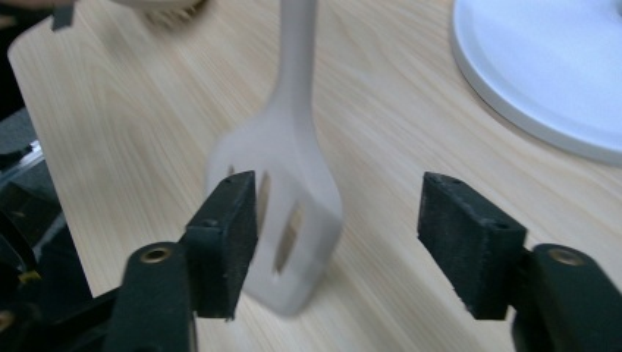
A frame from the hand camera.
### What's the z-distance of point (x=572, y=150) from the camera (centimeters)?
17.5 centimeters

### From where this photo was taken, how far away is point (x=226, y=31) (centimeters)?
27.6 centimeters

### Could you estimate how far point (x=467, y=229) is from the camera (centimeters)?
7.8 centimeters

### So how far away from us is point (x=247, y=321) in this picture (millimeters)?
174 millimeters

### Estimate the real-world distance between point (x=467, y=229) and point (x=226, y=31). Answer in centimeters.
26.6 centimeters

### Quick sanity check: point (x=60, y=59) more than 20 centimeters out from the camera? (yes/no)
Yes

